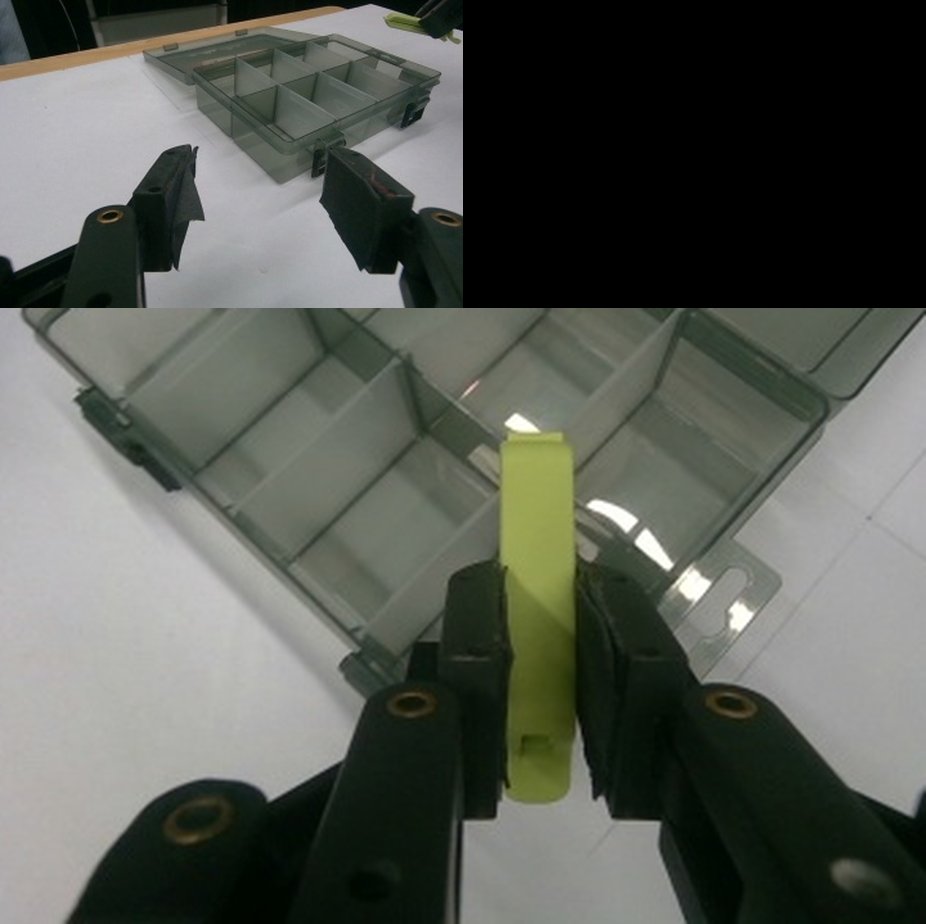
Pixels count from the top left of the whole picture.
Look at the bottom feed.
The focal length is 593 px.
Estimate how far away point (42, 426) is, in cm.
21.3
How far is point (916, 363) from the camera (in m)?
0.199
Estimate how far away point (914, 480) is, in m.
0.189
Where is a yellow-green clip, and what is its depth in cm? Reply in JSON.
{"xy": [535, 610], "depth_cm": 8.9}
